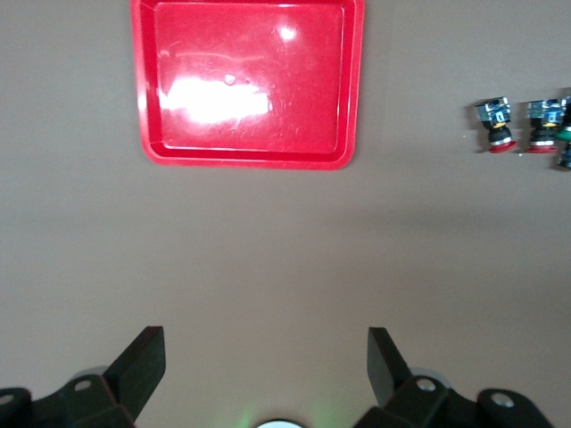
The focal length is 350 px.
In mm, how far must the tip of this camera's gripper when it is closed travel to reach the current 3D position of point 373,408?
84

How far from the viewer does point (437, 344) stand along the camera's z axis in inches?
25.06

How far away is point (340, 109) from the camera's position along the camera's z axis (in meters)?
0.53

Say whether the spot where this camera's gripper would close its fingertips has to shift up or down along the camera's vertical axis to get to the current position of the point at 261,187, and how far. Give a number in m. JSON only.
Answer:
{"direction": "up", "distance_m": 0.112}

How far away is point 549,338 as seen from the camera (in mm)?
624

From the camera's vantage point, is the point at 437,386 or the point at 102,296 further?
the point at 102,296

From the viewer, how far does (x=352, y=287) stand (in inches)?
24.19

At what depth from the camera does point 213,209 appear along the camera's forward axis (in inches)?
23.22

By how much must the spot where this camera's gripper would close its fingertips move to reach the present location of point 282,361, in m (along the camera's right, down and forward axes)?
(-0.001, 0.213, 0.496)

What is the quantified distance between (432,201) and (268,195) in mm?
271

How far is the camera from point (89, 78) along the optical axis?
0.54 metres

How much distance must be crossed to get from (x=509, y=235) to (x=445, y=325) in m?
0.19

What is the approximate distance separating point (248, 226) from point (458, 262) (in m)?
0.37

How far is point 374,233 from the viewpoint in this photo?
1.928 ft

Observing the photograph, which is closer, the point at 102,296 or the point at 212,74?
the point at 212,74

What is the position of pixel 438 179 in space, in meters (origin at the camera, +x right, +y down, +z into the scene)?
(0.245, -0.062, 0.562)

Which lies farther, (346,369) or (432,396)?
(346,369)

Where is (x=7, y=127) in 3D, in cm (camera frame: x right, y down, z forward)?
(-46.6, -14.9, 56.9)

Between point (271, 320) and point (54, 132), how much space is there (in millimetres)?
492

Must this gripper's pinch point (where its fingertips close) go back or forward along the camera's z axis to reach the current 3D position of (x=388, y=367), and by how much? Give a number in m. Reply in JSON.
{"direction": "back", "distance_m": 0.047}

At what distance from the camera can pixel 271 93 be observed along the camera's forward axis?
0.54 metres

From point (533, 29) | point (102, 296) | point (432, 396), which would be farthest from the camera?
point (102, 296)

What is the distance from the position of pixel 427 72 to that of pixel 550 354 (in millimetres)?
555

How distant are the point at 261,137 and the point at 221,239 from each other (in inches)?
7.38

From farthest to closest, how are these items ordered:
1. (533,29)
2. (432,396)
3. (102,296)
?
(102,296)
(533,29)
(432,396)

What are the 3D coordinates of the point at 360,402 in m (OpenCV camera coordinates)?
(0.143, 0.365, 0.678)

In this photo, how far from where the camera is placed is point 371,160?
0.56 meters
